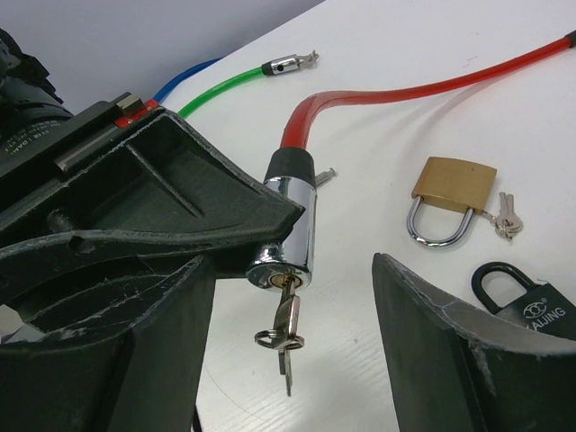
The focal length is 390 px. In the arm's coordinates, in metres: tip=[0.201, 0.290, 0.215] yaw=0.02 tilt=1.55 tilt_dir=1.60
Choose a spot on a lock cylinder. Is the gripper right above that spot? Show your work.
Lock cylinder: at (282, 265)
Spot straight below the gripper: (293, 261)
Offset right in the image ≈ 0.000 m
Offset up in the image ≈ -0.008 m
Image right, in the arm's axes = (cos(yaw), sin(yaw)) = (cos(0.02), sin(0.02)) = (1.000, 0.020)
Image up, in the arm's axes = (-sin(yaw), cos(yaw)) = (-0.020, 1.000)
Move = offset right × image right + offset up × image up = 0.000 × (1.000, 0.020) + (-0.008) × (-0.020, 1.000) = (0.000, -0.008) m
Target = tip + move = (0.201, 0.290) + (0.000, -0.008) = (0.201, 0.282) m
Length of the move = √(0.000² + (-0.008)²) = 0.008 m
Lined up (within 0.02 m)? 0.008 < 0.02, so yes
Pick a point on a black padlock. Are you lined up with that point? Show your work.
Black padlock: at (542, 310)
Spot straight below the gripper: (293, 261)
Offset right in the image ≈ 0.130 m
Offset up in the image ≈ 0.039 m (measured parallel to the ground, though from here the point appears below the landing spot)
Image right, in the arm's axes = (cos(yaw), sin(yaw)) = (cos(0.02), sin(0.02)) = (1.000, 0.020)
Image up, in the arm's axes = (-sin(yaw), cos(yaw)) = (-0.020, 1.000)
Move = offset right × image right + offset up × image up = 0.130 × (1.000, 0.020) + 0.039 × (-0.020, 1.000) = (0.129, 0.042) m
Target = tip + move = (0.201, 0.290) + (0.129, 0.042) = (0.330, 0.332) m
Length of the move = √(0.129² + 0.042²) = 0.136 m
Lined up (within 0.02 m)? 0.136 ≥ 0.02, so no
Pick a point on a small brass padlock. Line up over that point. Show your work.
Small brass padlock: at (454, 184)
Spot straight below the gripper: (293, 261)
Offset right in the image ≈ 0.103 m
Offset up in the image ≈ 0.176 m
Image right, in the arm's axes = (cos(yaw), sin(yaw)) = (cos(0.02), sin(0.02)) = (1.000, 0.020)
Image up, in the arm's axes = (-sin(yaw), cos(yaw)) = (-0.020, 1.000)
Move = offset right × image right + offset up × image up = 0.103 × (1.000, 0.020) + 0.176 × (-0.020, 1.000) = (0.099, 0.178) m
Target = tip + move = (0.201, 0.290) + (0.099, 0.178) = (0.300, 0.468) m
Length of the move = √(0.099² + 0.178²) = 0.204 m
Already lined up (within 0.02 m)? 0.204 ≥ 0.02, so no
